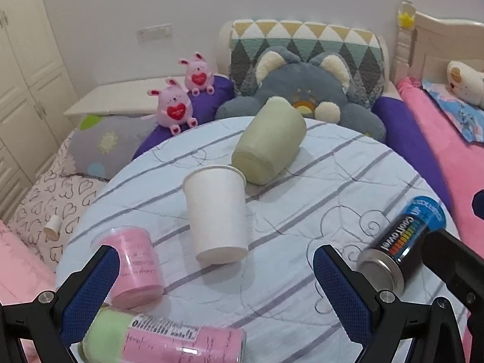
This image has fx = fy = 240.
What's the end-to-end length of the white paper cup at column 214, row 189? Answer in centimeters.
About 10 centimetres
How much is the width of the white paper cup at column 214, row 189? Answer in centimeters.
About 6 centimetres
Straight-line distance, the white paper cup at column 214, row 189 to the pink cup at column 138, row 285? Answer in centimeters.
About 12 centimetres
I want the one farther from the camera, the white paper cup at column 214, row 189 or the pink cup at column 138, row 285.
The white paper cup
